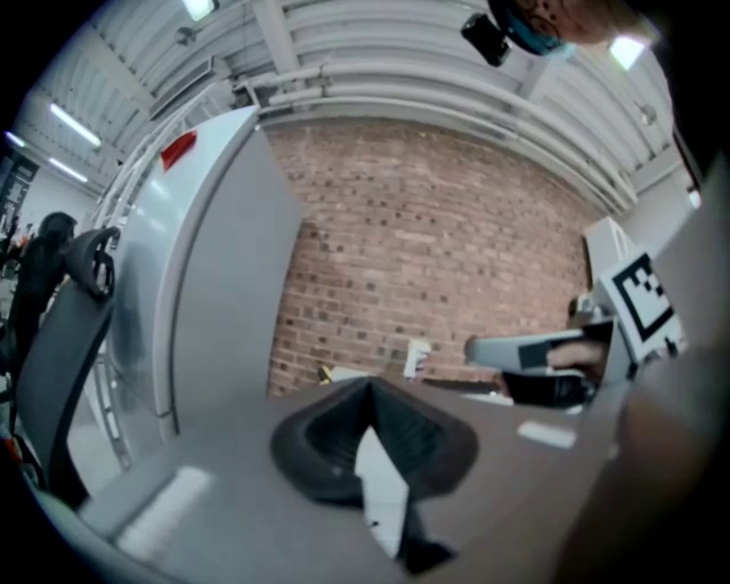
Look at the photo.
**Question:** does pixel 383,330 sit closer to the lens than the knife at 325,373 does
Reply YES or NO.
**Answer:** NO

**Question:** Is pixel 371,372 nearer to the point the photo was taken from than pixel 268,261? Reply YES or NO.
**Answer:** NO

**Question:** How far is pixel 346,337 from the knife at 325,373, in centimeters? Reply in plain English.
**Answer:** About 43.6 cm apart.

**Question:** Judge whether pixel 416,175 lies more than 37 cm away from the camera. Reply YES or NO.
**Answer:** YES

